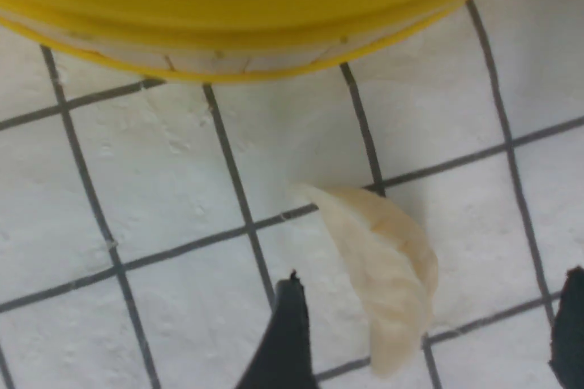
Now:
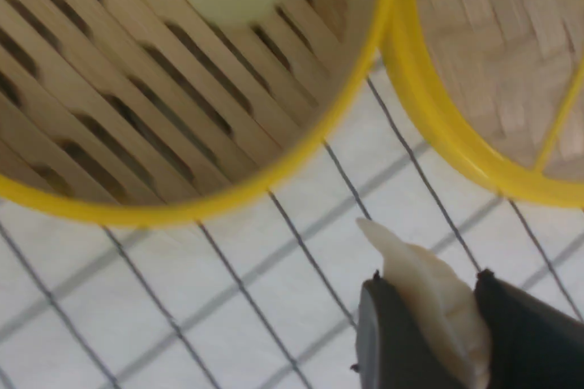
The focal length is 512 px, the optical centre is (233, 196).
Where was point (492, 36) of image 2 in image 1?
out of view
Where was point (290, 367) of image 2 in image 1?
out of view
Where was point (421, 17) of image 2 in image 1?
out of view
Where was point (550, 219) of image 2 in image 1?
out of view
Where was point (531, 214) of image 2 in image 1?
out of view
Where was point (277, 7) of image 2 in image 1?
out of view
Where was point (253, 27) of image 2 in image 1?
out of view
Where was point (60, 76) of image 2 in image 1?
out of view
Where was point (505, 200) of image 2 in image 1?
out of view
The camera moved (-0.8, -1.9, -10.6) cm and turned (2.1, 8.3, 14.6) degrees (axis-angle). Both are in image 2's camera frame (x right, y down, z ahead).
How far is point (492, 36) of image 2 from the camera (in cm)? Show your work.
Same point in image 1: out of view, so can't triangulate
Estimated depth ≈ 26.1 cm
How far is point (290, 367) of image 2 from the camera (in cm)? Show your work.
Same point in image 1: out of view, so can't triangulate
Estimated depth ≈ 26.9 cm
